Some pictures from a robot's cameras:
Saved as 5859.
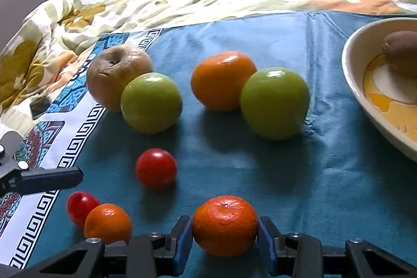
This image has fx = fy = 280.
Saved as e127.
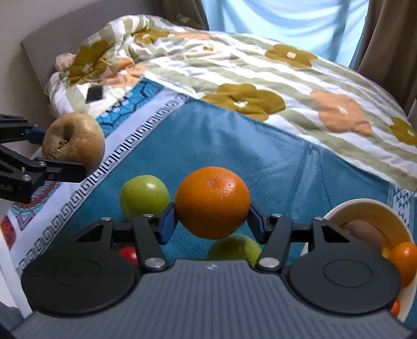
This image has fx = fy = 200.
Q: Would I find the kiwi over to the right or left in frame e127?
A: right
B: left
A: A
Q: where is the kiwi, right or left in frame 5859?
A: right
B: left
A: A
